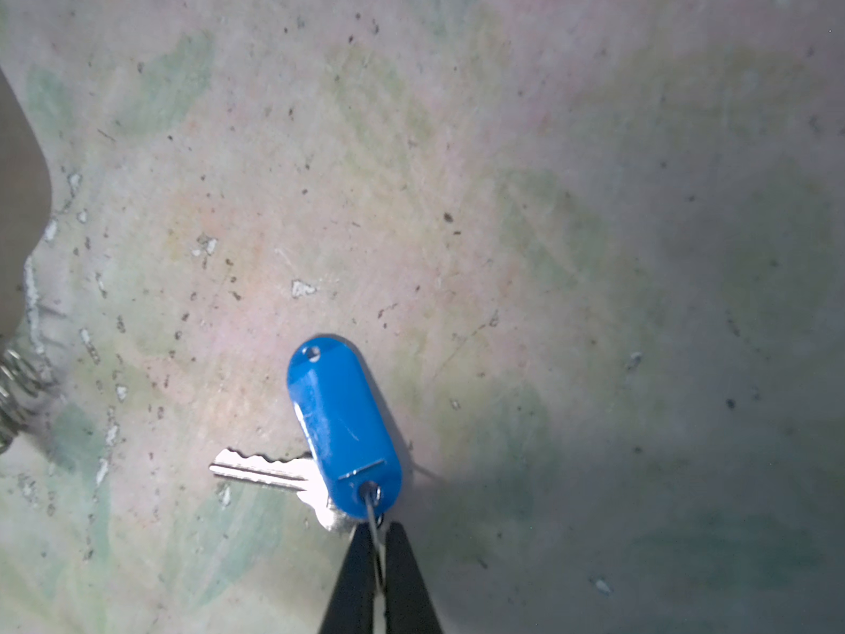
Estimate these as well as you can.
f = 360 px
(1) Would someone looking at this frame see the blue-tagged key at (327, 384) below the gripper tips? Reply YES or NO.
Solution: NO.
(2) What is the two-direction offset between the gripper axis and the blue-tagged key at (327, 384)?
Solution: The gripper should go 1.1 centimeters left and 3.2 centimeters up.
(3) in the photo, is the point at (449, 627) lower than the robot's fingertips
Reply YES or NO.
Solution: YES.
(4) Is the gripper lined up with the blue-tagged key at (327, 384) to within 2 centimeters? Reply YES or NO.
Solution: NO
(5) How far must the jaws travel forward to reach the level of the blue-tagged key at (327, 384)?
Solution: Close to 2.1 centimeters.
